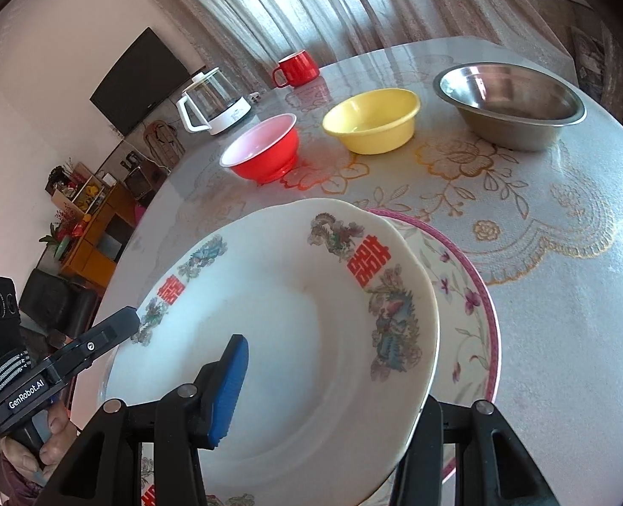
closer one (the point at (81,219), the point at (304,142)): point at (304,142)
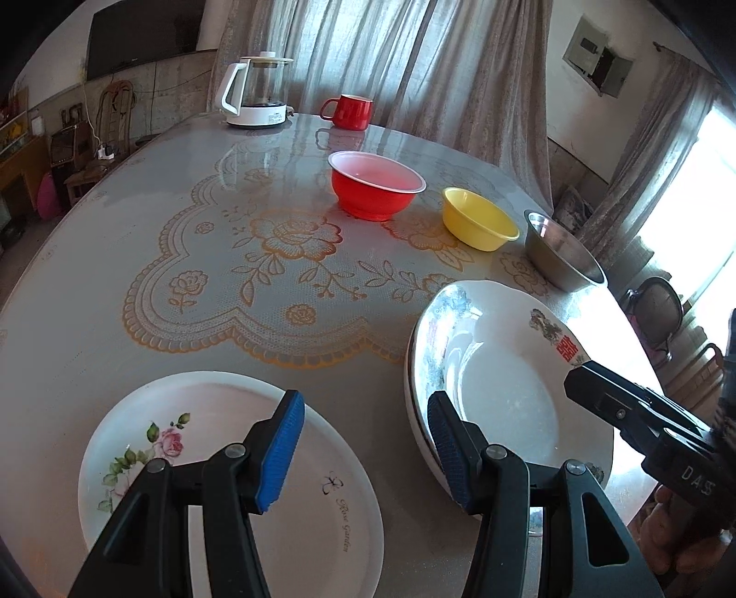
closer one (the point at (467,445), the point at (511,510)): point at (511,510)
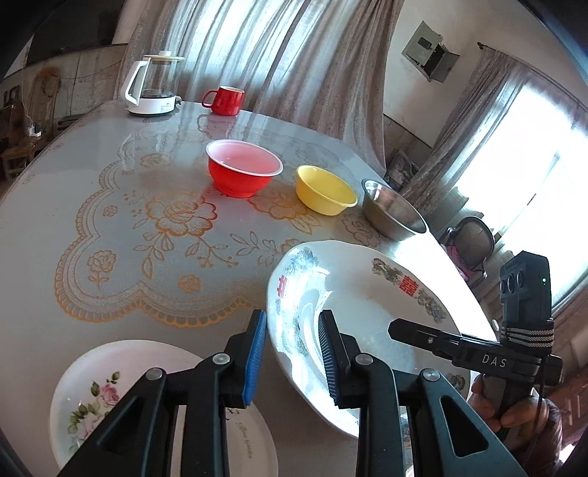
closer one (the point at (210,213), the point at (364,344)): point at (364,344)
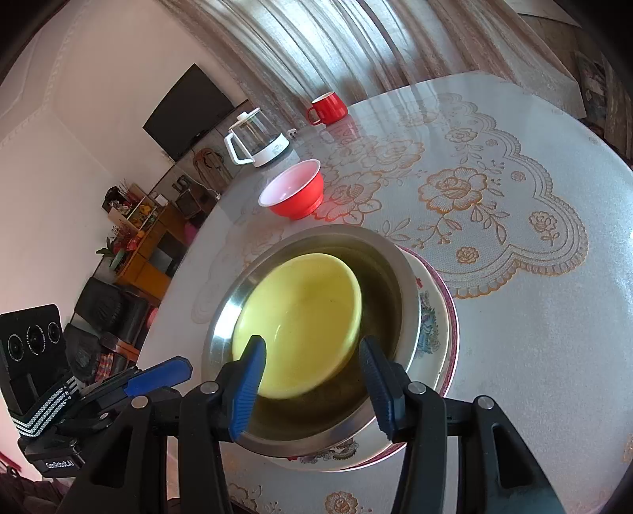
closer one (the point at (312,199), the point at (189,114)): point at (312,199)
